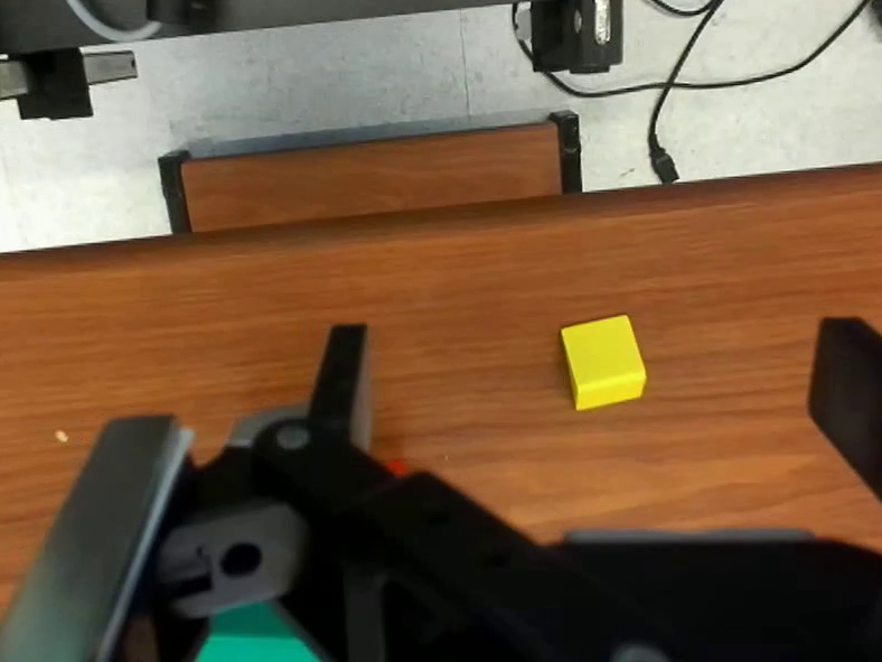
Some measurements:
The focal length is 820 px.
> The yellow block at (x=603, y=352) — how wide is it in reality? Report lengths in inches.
1.2
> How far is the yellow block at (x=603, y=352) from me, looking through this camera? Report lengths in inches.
13.7
